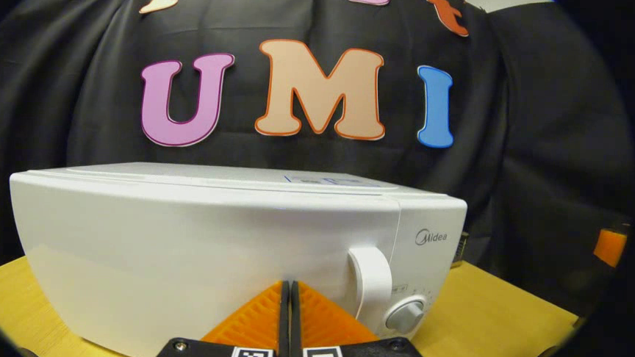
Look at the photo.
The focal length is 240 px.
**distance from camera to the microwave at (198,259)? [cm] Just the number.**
12.2

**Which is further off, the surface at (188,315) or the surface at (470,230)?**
surface at (470,230)

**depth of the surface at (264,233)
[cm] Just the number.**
12.9

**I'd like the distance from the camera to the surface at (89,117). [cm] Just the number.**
47.0

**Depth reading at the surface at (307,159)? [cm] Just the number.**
57.4

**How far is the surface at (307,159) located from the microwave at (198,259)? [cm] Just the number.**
46.8

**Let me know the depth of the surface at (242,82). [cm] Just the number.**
52.6

